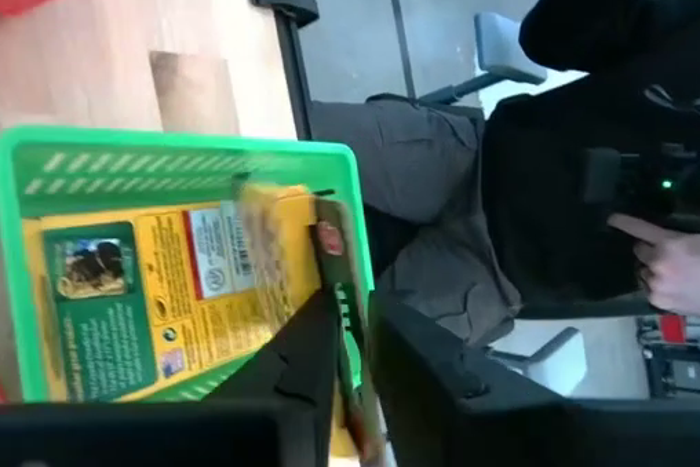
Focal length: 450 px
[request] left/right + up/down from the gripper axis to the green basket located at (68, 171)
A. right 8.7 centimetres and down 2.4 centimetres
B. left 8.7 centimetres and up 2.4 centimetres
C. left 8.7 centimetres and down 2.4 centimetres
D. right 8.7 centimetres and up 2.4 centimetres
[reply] B. left 8.7 centimetres and up 2.4 centimetres
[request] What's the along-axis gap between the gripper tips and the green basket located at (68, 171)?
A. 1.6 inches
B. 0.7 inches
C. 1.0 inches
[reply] A. 1.6 inches
